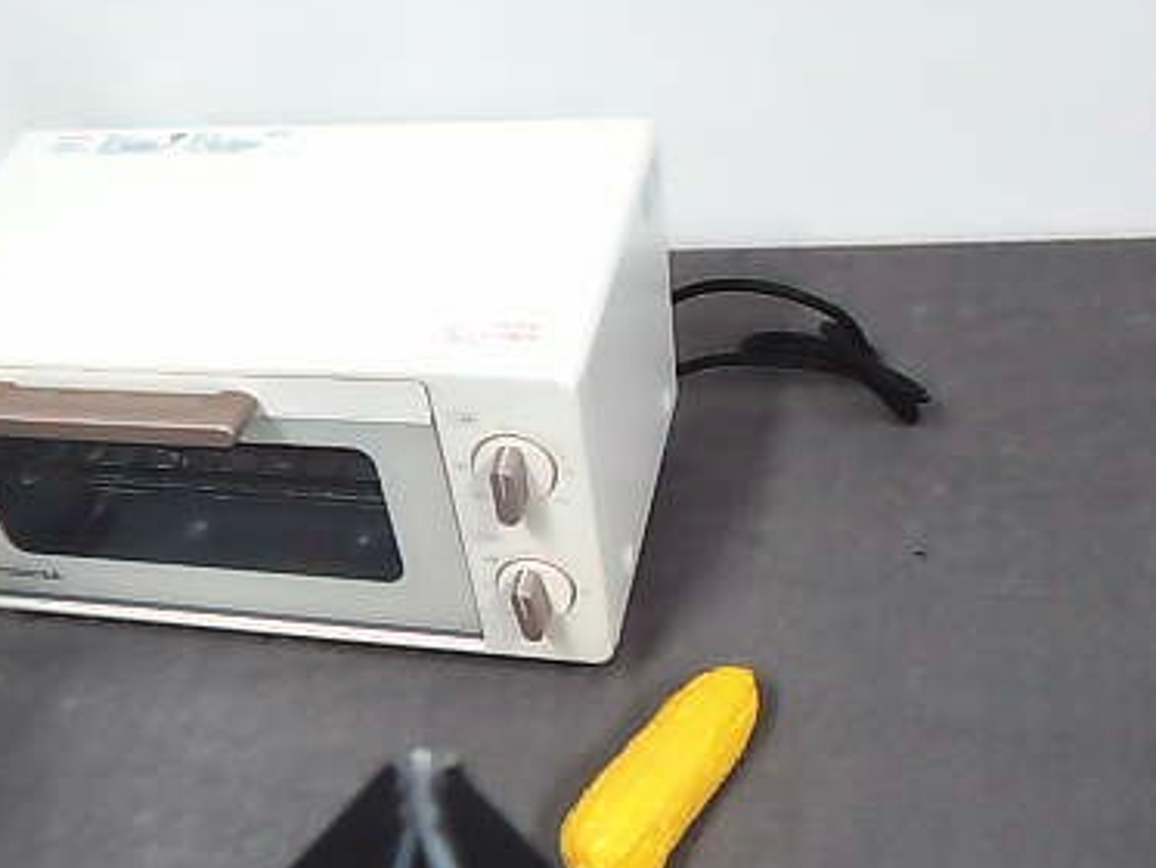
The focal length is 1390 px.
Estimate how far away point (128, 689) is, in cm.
74.4
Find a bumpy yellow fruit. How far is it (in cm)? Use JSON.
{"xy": [643, 801], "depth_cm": 59.6}
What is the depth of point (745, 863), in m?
0.612
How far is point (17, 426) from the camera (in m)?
0.622
